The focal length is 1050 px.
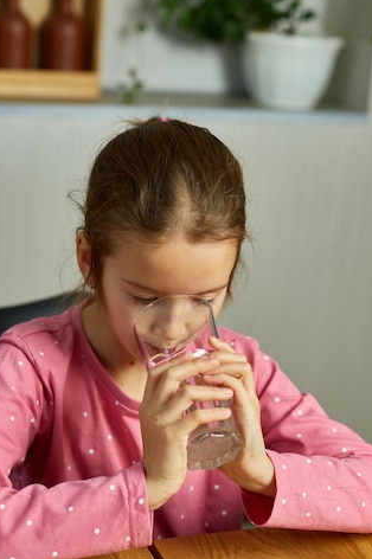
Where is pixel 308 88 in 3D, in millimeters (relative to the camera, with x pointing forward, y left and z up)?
(2750, -321, 501)

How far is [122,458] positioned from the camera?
1.43 metres

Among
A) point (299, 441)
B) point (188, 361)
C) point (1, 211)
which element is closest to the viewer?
point (188, 361)

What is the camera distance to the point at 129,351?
4.34 feet

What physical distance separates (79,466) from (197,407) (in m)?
0.37

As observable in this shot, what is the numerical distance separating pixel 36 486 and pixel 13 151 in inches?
53.8

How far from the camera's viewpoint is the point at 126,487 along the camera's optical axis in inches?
44.5

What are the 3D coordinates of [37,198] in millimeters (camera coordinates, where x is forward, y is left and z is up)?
(2454, 348, 190)

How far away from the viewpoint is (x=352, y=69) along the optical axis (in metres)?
2.90

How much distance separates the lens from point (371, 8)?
9.25ft

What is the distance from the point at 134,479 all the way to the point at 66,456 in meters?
0.30

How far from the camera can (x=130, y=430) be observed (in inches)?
56.0

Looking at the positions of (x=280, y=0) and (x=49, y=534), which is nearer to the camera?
(x=49, y=534)

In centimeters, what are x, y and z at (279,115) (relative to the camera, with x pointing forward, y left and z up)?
(267, -24, 42)

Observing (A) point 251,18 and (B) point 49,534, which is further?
(A) point 251,18

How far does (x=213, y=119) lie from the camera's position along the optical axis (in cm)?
259

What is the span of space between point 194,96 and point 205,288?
167 cm

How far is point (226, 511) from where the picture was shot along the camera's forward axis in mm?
1474

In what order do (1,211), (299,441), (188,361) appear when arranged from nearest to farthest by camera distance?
(188,361)
(299,441)
(1,211)

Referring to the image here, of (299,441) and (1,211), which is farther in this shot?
(1,211)

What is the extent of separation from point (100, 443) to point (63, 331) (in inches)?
6.3

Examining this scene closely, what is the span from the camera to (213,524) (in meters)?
1.47

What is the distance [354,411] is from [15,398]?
1.91 metres
